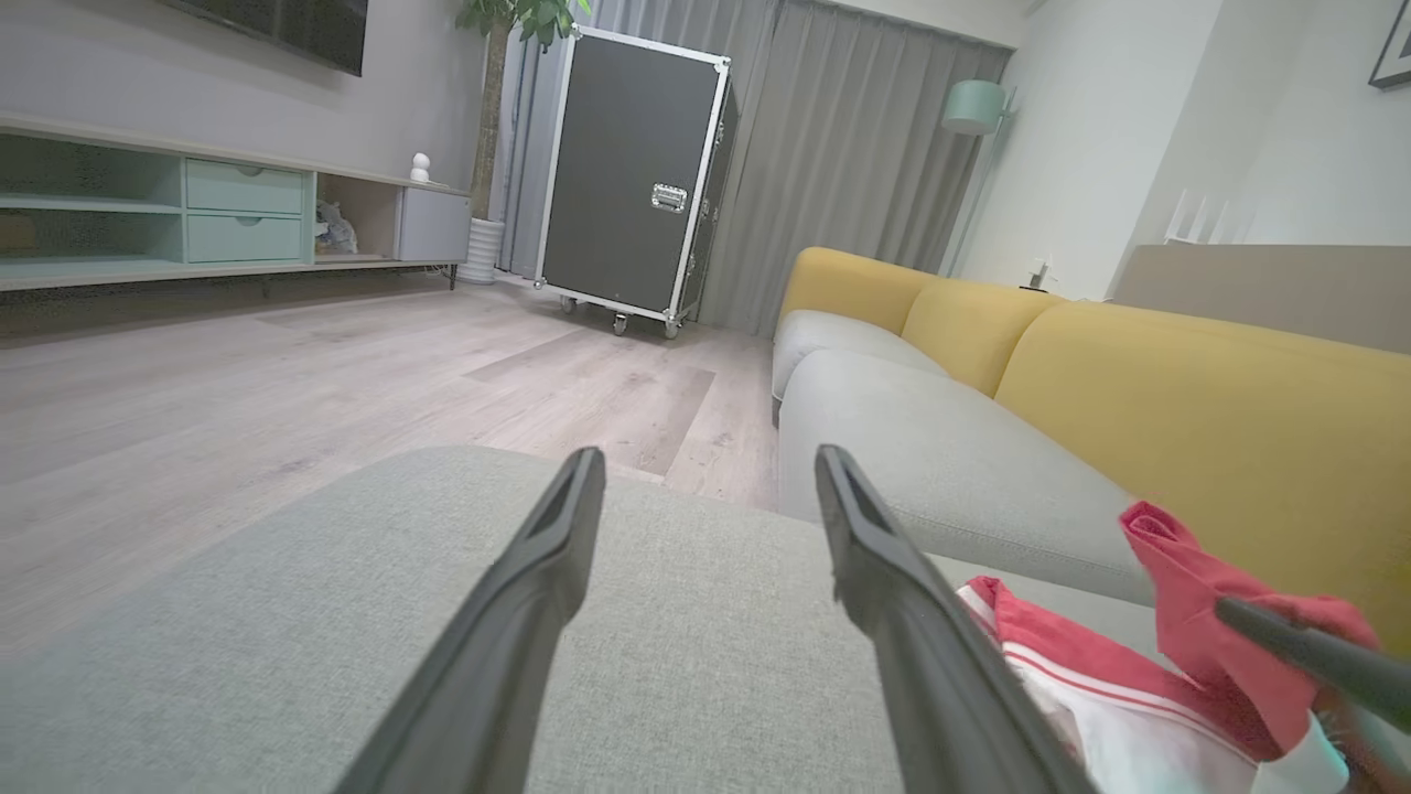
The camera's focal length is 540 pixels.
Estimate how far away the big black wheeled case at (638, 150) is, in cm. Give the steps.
Real size ~ 118.1 cm
Edges: (606, 309), (660, 44)
Apparent size = sqrt((660 - 606)**2 + (309 - 44)**2) = 270 px
Depth = focal length * real size / apparent size = 540 * 118.1 / 270 = 236.2 cm
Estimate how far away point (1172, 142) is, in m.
1.550
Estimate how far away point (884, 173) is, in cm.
338.0
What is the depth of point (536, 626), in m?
0.070
